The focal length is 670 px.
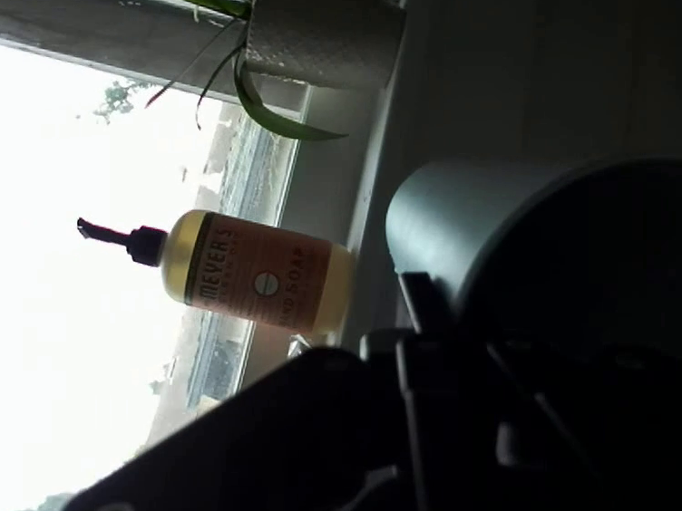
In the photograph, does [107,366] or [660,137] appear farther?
[107,366]

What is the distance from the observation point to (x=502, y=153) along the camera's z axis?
481 mm

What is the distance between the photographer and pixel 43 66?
590 millimetres

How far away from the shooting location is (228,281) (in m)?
0.437

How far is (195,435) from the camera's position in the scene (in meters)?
0.101

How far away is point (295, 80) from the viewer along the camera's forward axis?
53.4cm

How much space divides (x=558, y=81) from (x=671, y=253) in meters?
0.349

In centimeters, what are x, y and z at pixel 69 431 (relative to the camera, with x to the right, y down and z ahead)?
(-23.7, 15.4, 57.7)

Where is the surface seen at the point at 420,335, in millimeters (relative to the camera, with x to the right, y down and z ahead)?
(15, 16, 131)

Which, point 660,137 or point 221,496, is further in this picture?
point 660,137

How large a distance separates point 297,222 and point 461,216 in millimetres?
398

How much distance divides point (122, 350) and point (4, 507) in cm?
16.4

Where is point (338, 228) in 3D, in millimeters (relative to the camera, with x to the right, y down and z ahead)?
(-2, -22, 550)

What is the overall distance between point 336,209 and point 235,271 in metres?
0.142

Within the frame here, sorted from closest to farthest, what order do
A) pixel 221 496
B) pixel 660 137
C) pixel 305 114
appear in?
pixel 221 496 < pixel 660 137 < pixel 305 114

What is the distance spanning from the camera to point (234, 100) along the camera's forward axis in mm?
583

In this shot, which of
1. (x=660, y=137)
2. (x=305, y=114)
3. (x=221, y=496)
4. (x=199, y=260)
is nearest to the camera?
(x=221, y=496)

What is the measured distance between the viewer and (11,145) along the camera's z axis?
58.6 centimetres

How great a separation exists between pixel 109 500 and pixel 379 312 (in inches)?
13.75

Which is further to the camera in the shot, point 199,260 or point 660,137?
point 660,137

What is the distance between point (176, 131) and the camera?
0.598m

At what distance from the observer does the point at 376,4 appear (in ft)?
1.654

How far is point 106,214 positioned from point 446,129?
12.38 inches
